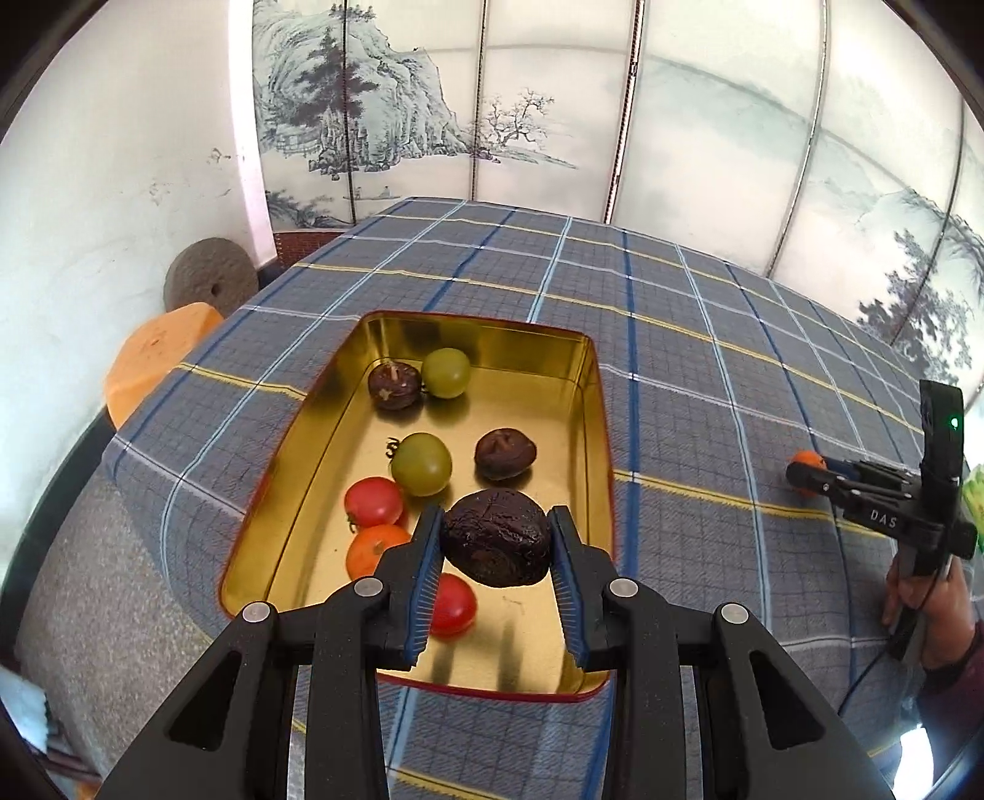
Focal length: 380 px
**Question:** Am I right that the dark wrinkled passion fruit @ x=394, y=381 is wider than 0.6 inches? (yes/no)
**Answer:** Yes.

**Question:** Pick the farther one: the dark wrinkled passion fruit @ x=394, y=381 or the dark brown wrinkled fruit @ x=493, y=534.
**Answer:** The dark wrinkled passion fruit.

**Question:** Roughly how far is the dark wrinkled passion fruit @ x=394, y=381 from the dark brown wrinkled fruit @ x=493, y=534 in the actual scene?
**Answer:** 17.9 centimeters.

